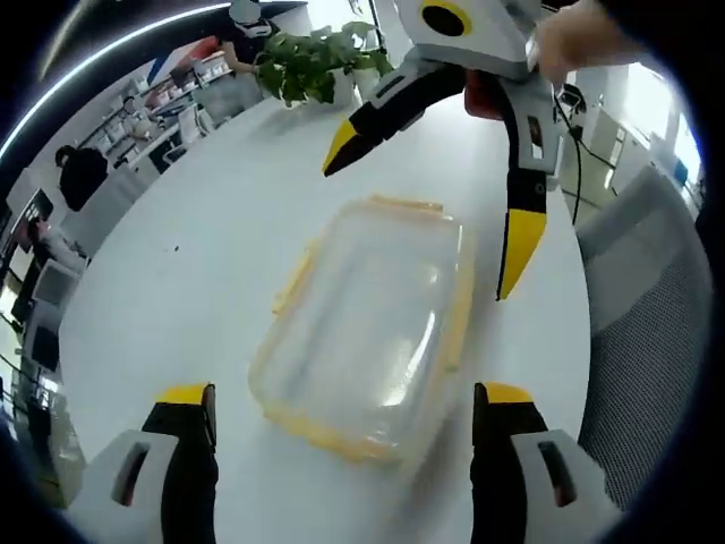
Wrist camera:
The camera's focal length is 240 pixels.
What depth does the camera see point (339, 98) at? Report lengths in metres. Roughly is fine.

0.55

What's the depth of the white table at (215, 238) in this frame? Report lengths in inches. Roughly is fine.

13

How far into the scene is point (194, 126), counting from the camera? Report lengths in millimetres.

1871

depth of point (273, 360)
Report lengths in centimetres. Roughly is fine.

20

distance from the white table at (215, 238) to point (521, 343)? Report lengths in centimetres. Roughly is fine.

41

